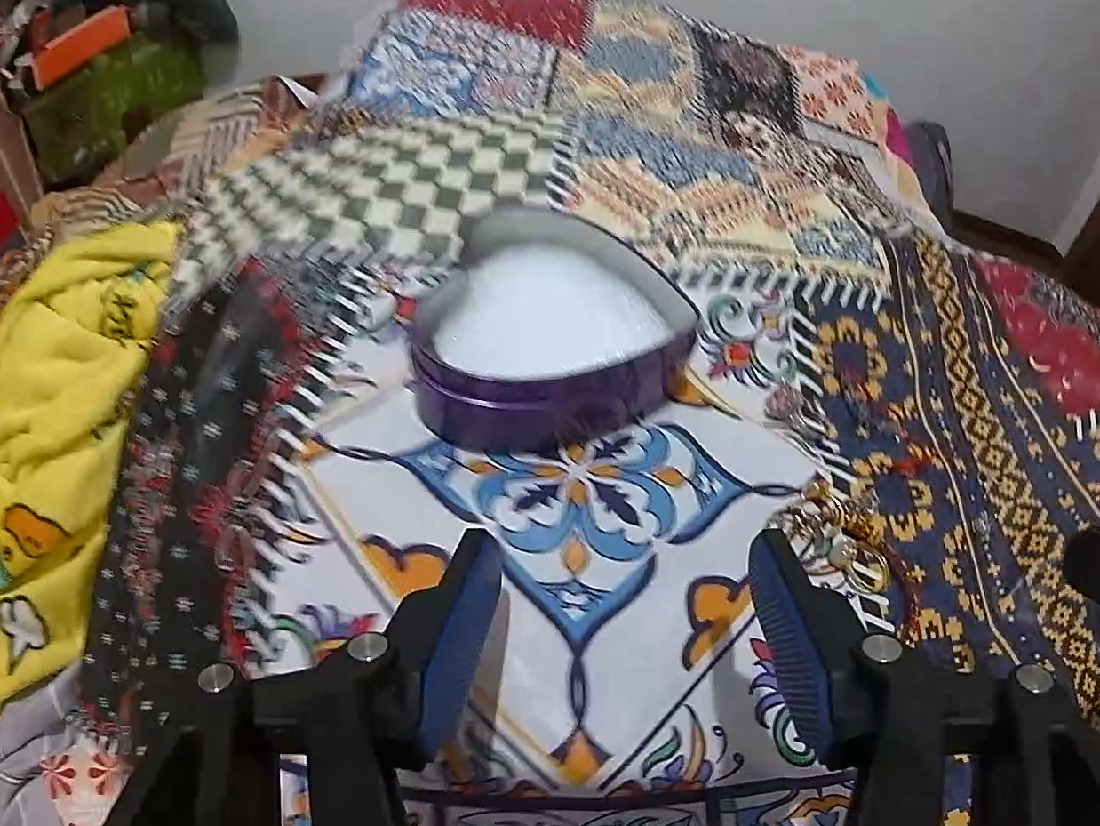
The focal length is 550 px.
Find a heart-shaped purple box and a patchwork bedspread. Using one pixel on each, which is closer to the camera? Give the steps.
Heart-shaped purple box: pixel (488, 414), depth: about 16.7 cm
Patchwork bedspread: pixel (625, 812), depth: about 10.8 cm
Depths: 10.8 < 16.7
Answer: patchwork bedspread
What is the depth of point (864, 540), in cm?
18.3
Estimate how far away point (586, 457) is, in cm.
18.2
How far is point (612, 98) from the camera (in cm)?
52.5
